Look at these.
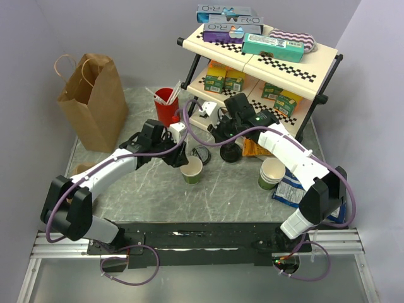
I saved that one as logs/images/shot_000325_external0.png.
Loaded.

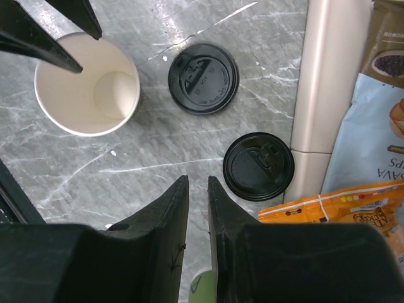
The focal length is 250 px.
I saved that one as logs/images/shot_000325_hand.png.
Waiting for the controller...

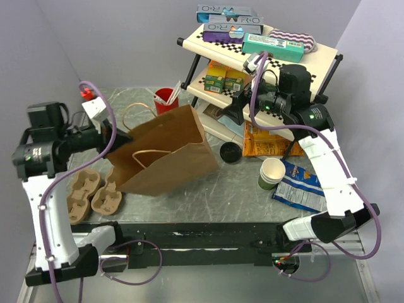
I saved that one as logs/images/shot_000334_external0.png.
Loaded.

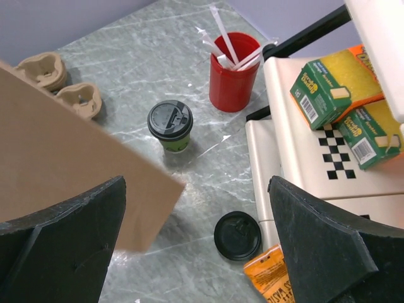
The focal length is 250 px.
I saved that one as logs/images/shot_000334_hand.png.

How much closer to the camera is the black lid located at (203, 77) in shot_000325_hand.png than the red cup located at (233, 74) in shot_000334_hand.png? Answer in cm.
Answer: 18.4
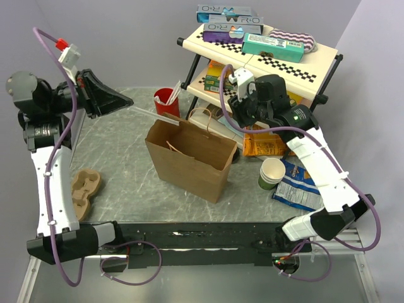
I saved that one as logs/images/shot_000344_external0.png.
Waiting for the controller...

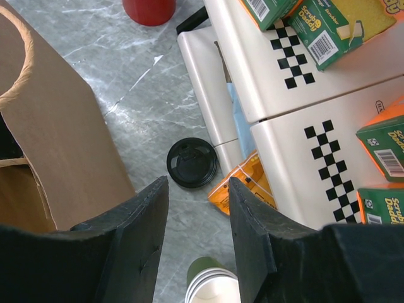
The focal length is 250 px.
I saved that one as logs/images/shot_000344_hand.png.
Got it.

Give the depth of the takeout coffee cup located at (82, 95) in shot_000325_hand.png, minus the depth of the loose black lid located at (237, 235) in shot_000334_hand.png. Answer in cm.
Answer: -21.3
